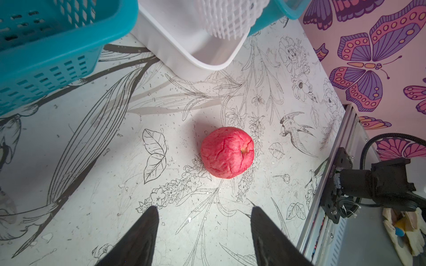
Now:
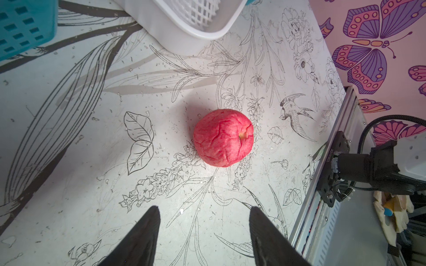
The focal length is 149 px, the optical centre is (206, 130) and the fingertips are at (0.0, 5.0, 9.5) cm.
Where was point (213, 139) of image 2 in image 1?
[218, 152]
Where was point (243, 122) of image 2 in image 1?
[244, 138]
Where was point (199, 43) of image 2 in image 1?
[206, 72]
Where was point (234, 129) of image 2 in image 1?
[236, 144]
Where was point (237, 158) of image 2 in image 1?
[240, 170]
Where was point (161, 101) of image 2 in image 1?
[173, 120]
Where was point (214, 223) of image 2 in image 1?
[219, 233]
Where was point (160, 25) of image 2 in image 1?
[175, 59]
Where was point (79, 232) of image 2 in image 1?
[102, 233]
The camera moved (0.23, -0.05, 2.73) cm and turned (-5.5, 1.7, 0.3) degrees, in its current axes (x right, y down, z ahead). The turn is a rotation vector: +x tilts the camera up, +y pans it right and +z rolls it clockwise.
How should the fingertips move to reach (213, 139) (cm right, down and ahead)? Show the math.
Match in image 1: (218, 152)
Lens distortion: small
Without the rotation = (218, 152) rotated by (5.5, -1.7, -0.3) degrees = (214, 137)
Shift in y = 137 − 139 = -2 px, too small to triangulate
Estimated depth ≈ 16.3 cm
Right of the camera = (x − centre x) × depth / focal length = (213 − 206) × 16.3 / 149 = 0.8 cm
Down from the camera = (y − centre y) × depth / focal length = (139 − 130) × 16.3 / 149 = 1.0 cm
Offset = (right, down, depth) − fingertips = (0.8, 1.0, 16.3) − (0.0, 5.0, 9.5) = (0.8, -4.0, 6.8) cm
Between the fingers? no
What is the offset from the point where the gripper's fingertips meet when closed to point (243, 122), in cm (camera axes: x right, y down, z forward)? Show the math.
Match in image 1: (244, 138)
Lens distortion: small
Without the rotation = (244, 138) rotated by (5.5, -1.7, -0.3) degrees = (239, 123)
Shift in x = 239 − 243 = -4 px, too small to triangulate
Estimated depth ≈ 16.8 cm
Right of the camera = (x − centre x) × depth / focal length = (243 − 206) × 16.8 / 149 = 4.2 cm
Down from the camera = (y − centre y) × depth / focal length = (122 − 130) × 16.8 / 149 = -0.9 cm
Offset = (right, down, depth) − fingertips = (4.2, -0.9, 16.8) − (0.0, 5.0, 9.5) = (4.2, -5.9, 7.3) cm
Between the fingers? no
